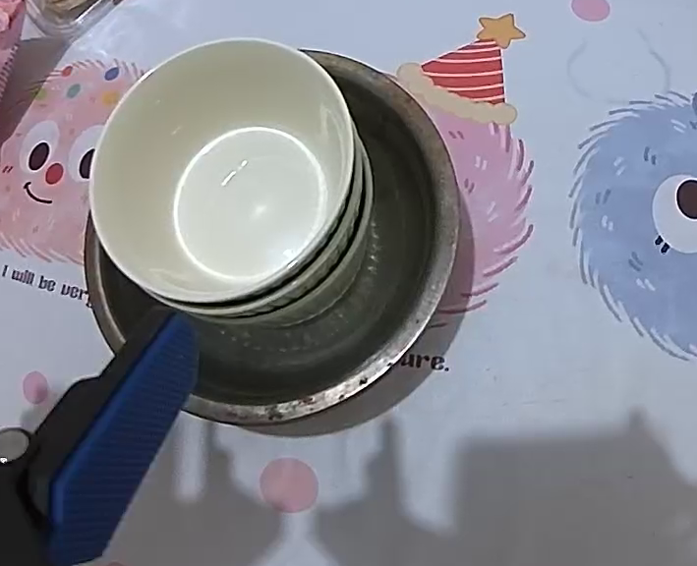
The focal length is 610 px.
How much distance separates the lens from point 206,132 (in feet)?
0.91

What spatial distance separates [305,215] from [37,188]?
0.716 ft

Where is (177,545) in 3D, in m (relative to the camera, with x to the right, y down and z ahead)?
(-0.091, 0.140, 0.286)

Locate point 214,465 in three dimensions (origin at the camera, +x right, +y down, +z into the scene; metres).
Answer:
(-0.069, 0.094, 0.294)

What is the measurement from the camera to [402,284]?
28.6 centimetres

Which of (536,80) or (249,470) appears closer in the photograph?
(249,470)

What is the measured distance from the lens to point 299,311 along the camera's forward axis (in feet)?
0.81

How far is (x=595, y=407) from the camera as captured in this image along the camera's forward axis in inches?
10.40

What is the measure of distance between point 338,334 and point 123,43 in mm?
266

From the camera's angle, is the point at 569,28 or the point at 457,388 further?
the point at 569,28

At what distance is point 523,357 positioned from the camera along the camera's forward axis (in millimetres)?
278

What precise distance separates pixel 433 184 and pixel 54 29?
1.145ft

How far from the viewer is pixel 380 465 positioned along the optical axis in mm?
279

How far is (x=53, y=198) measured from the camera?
36.2 cm

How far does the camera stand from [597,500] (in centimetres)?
25.2

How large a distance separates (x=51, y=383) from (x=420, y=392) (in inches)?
8.36

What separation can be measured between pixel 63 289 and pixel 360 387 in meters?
0.21

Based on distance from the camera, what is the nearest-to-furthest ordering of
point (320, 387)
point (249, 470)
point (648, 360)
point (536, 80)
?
point (320, 387), point (648, 360), point (249, 470), point (536, 80)

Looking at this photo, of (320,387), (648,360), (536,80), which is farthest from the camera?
(536,80)

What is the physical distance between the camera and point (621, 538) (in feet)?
0.80

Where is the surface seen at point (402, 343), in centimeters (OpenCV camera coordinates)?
(2.1, 2.4, 23.7)

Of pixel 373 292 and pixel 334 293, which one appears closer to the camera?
pixel 334 293

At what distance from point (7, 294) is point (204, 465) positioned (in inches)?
6.85
